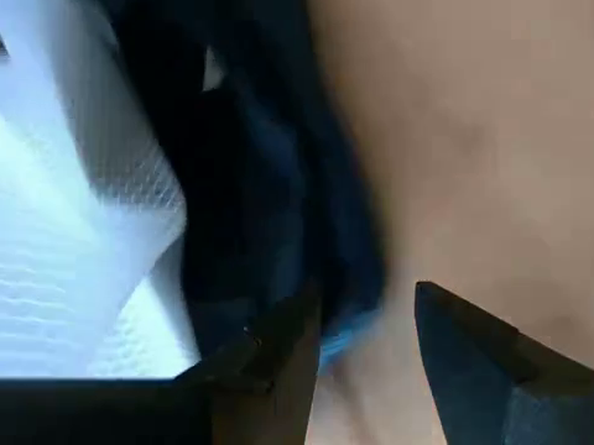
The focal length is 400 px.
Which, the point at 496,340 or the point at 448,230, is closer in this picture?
the point at 496,340

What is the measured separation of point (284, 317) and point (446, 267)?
88 millimetres

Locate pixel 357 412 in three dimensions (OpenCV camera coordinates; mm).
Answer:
(25, 79, 163)

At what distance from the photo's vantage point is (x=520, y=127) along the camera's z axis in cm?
13.2

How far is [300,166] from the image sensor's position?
0.541ft

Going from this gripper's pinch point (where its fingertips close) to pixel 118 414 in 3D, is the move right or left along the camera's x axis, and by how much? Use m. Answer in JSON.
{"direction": "left", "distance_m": 0.036}

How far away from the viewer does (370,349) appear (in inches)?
6.34

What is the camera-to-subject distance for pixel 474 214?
0.14 m

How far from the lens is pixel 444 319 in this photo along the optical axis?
80 millimetres

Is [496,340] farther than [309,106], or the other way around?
[309,106]

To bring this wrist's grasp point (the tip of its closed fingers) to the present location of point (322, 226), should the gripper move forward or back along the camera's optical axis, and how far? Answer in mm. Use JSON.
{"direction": "forward", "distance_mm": 56}

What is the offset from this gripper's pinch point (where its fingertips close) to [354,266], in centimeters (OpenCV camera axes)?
(0.3, -0.2, 5.4)

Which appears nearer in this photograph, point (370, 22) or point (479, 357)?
point (479, 357)

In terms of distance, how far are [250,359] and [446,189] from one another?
0.11m

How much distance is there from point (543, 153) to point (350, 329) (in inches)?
3.81

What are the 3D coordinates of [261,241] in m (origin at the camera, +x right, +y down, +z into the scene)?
(-0.015, 0.008, 0.173)

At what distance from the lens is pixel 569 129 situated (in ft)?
0.40

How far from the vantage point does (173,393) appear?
3.4 cm

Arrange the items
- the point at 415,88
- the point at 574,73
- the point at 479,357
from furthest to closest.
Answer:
the point at 415,88 → the point at 574,73 → the point at 479,357

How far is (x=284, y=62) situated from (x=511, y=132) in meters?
0.10

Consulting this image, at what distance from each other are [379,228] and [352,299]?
3.1cm

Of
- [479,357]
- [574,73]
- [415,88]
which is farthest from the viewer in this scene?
[415,88]

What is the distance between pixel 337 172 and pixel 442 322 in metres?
0.10

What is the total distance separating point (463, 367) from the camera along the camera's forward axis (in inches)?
2.82

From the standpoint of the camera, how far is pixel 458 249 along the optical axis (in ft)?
0.47

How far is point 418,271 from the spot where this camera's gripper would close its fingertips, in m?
0.05

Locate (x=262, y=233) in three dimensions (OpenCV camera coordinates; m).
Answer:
(-0.014, 0.005, 0.173)
